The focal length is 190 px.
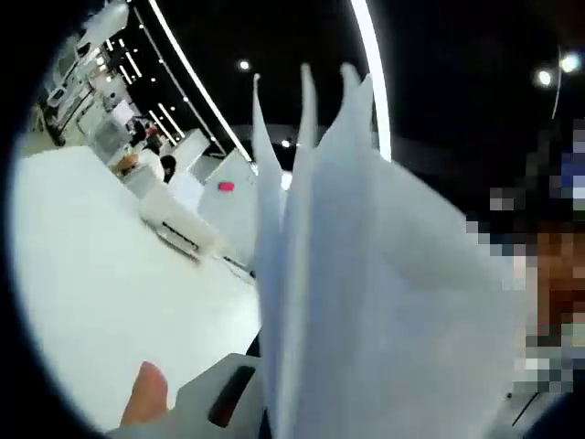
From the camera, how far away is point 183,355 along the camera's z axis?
0.462 feet

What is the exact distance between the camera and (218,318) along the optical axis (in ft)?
1.048

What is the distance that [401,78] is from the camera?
1353 millimetres

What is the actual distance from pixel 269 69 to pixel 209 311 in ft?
10.371

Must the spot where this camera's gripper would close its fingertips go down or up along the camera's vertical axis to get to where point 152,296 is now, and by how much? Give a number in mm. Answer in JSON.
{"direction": "down", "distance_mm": 52}

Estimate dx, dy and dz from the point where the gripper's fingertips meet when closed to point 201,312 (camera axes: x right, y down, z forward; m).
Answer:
(-0.190, 0.115, 0.156)

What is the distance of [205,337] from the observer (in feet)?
0.715

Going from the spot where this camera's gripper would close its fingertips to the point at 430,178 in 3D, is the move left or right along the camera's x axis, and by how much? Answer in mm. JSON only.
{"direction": "right", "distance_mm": 1599}

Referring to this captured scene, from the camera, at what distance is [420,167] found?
2.107m

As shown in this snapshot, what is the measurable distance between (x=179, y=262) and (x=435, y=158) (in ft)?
8.184

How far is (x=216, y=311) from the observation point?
33.9 cm

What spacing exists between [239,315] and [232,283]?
315 millimetres

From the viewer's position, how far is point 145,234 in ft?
0.993

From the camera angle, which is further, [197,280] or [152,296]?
[197,280]

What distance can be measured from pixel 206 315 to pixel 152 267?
13.0 centimetres

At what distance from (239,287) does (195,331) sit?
22.82 inches

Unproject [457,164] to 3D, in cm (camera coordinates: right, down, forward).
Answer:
(173.6, -65.7, 168.1)

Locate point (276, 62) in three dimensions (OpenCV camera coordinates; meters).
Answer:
(-0.465, -2.283, 2.067)

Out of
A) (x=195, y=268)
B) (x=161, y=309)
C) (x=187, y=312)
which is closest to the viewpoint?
(x=161, y=309)

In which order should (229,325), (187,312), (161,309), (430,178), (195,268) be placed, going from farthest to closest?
(430,178), (195,268), (229,325), (187,312), (161,309)

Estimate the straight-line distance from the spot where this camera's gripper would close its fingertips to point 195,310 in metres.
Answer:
0.262

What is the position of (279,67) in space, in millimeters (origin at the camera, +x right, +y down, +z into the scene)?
(-427, -2228, 2126)

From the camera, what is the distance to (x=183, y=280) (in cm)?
32.4

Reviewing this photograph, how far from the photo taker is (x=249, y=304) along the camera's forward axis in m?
0.635

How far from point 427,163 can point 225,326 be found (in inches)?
99.04

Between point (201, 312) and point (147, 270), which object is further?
point (201, 312)

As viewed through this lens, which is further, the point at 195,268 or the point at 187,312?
the point at 195,268
